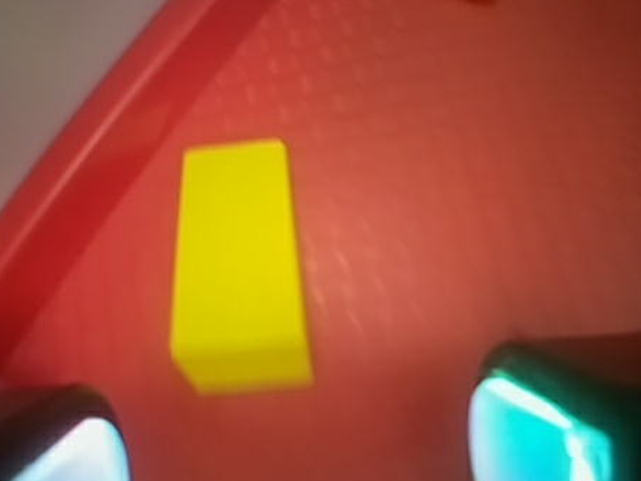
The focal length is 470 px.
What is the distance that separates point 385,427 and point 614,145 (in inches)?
4.32

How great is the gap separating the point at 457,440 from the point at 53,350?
115 mm

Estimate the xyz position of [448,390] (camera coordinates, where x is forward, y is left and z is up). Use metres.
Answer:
(0.128, -0.035, -0.040)

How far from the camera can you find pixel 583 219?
5.46 inches

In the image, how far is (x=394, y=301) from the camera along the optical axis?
5.23 inches

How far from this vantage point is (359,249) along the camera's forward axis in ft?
0.445

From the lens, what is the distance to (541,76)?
14.9 cm

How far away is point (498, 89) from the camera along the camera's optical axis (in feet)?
0.483

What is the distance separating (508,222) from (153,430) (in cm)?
11.6

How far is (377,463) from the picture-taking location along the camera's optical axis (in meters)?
0.124

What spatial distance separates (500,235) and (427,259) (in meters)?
0.023

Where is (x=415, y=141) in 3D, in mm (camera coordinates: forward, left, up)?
(143, -29, 30)

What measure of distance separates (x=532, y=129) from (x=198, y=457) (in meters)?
0.136

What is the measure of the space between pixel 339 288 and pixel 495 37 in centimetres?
9.6

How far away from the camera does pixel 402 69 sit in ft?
0.486

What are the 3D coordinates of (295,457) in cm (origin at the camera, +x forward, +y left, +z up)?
(12.4, 0.7, -5.8)

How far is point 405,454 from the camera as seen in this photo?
12.4cm

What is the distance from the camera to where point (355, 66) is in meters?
0.148
